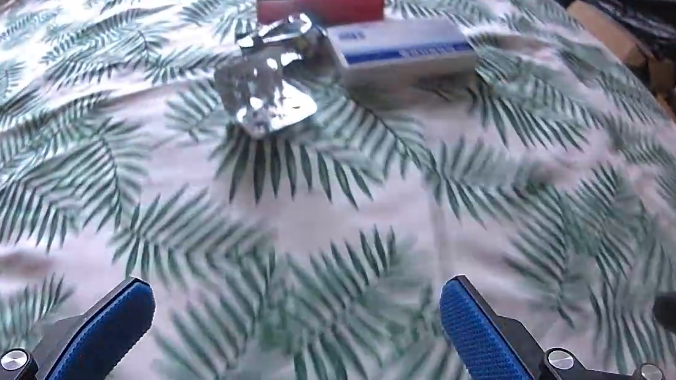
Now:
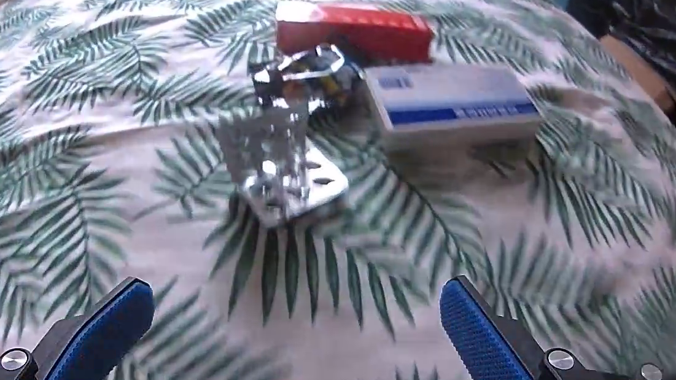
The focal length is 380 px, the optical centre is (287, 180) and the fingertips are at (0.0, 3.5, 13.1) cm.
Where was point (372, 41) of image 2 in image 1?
[334, 8]
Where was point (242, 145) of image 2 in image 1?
[233, 85]
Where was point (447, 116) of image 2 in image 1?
[393, 56]
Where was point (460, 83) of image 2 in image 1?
[405, 33]
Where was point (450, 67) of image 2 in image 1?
[398, 22]
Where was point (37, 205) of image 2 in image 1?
[71, 151]
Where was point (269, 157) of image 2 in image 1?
[255, 95]
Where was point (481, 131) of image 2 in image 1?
[423, 65]
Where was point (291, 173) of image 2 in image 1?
[272, 104]
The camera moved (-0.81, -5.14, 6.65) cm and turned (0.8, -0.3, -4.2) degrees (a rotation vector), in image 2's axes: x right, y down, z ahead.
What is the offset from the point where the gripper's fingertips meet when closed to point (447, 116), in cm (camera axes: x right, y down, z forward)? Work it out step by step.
Same point in image 1: (393, 56)
Lens distortion: too large to triangulate
Depth by eye ≈ 23.6 cm
Right of the camera ≈ 10.7 cm
Down from the camera ≈ -4.3 cm
Offset = (right, down, depth) - fingertips = (10.7, -4.3, 23.6) - (0.0, 3.5, 13.1) = (10.7, -7.8, 10.5) cm
Between the fingers? no
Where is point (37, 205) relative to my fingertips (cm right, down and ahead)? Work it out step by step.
Same point in image 1: (71, 151)
Lens distortion: too large to triangulate
Depth by eye ≈ 22.1 cm
Right of the camera ≈ -17.3 cm
Down from the camera ≈ 1.8 cm
Offset = (right, down, depth) - fingertips = (-17.3, 1.8, 22.1) - (0.0, 3.5, 13.1) = (-17.3, -1.7, 9.0) cm
Between the fingers? no
